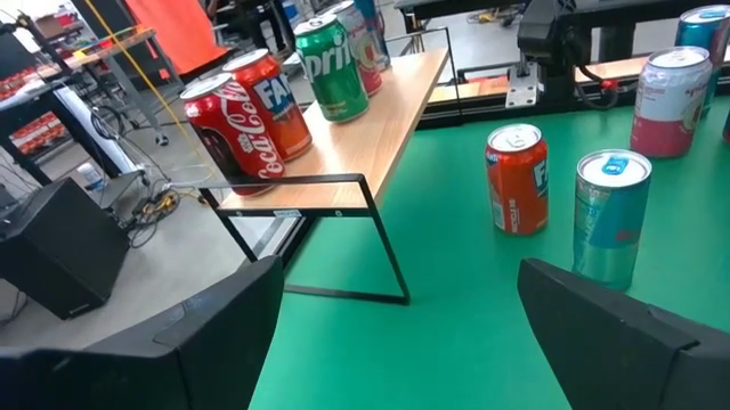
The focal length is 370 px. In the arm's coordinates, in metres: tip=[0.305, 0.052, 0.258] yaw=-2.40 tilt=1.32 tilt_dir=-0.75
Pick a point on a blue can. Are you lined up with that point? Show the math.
Blue can: pixel (614, 170)
Where the gripper would land if lowered vertically: below the image
Error right in the image ≈ 0.162 m
Error up in the image ≈ 0.183 m
Image right, in the arm's axes = (cos(yaw), sin(yaw)) = (cos(-2.40), sin(-2.40)) = (-0.737, -0.675)
Image up, in the arm's axes = (-sin(yaw), cos(yaw)) = (0.675, -0.737)
Move = error right * image right + error up * image up = 0.162 * (-0.737, -0.675) + 0.183 * (0.675, -0.737) = (0.004, -0.244) m
Goal = tip + move = (0.305, 0.052) + (0.004, -0.244) = (0.309, -0.192) m
Distance to move = sqrt(0.004^2 + (-0.244)^2) = 0.244 m
Lined up (within 0.02 m)? 0.244 >= 0.02, so no
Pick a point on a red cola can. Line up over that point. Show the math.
Red cola can: pixel (221, 109)
Where the gripper would land if lowered vertically: below the image
Error right in the image ≈ -0.156 m
Error up in the image ≈ 0.260 m
Image right, in the arm's axes = (cos(yaw), sin(yaw)) = (cos(-2.40), sin(-2.40)) = (-0.737, -0.675)
Image up, in the arm's axes = (-sin(yaw), cos(yaw)) = (0.675, -0.737)
Move = error right * image right + error up * image up = -0.156 * (-0.737, -0.675) + 0.260 * (0.675, -0.737) = (0.290, -0.086) m
Goal = tip + move = (0.305, 0.052) + (0.290, -0.086) = (0.595, -0.034) m
Distance to move = sqrt(0.290^2 + (-0.086)^2) = 0.302 m
Already lined up (within 0.02 m)? 0.302 >= 0.02, so no
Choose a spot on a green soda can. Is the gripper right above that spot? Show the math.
Green soda can: pixel (323, 46)
Where the gripper would land if lowered vertically: below the image
Error right in the image ≈ -0.063 m
Error up in the image ≈ 0.377 m
Image right, in the arm's axes = (cos(yaw), sin(yaw)) = (cos(-2.40), sin(-2.40)) = (-0.737, -0.675)
Image up, in the arm's axes = (-sin(yaw), cos(yaw)) = (0.675, -0.737)
Move = error right * image right + error up * image up = -0.063 * (-0.737, -0.675) + 0.377 * (0.675, -0.737) = (0.301, -0.235) m
Goal = tip + move = (0.305, 0.052) + (0.301, -0.235) = (0.606, -0.183) m
Distance to move = sqrt(0.301^2 + (-0.235)^2) = 0.382 m
Lined up (within 0.02 m)? 0.382 >= 0.02, so no
